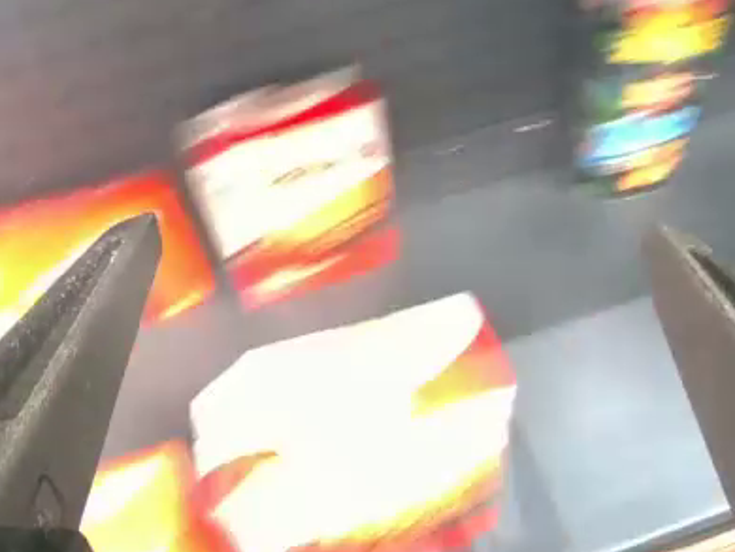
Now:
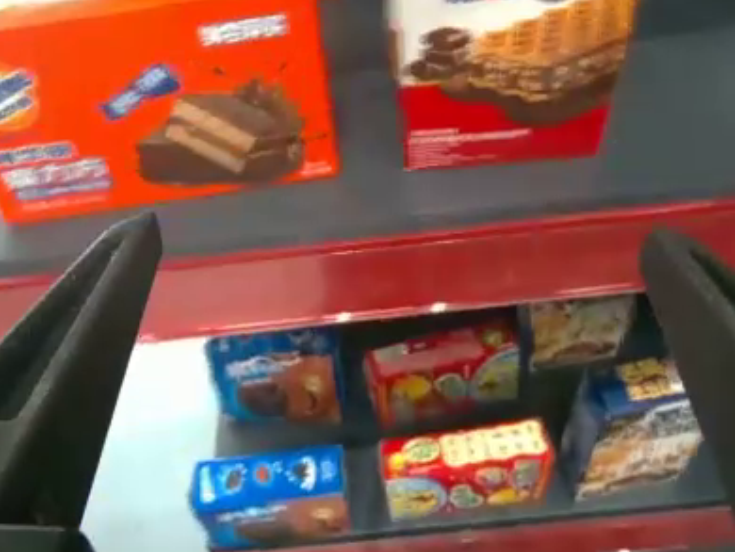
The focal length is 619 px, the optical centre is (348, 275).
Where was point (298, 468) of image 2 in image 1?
out of view
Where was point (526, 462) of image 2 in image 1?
out of view
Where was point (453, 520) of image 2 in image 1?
out of view
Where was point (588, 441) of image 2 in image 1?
out of view
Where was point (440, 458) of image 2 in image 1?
out of view
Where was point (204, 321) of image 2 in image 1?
out of view
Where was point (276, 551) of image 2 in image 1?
out of view
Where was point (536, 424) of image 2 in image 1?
out of view
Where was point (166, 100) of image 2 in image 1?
out of view
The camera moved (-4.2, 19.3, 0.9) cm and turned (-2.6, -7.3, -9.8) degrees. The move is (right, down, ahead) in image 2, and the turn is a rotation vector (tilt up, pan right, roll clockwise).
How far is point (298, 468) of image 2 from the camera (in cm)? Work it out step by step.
In image 1: out of view, so can't triangulate
Depth ~ 51.3 cm
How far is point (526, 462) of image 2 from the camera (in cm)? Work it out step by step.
In image 1: out of view, so can't triangulate
Depth ~ 50.9 cm
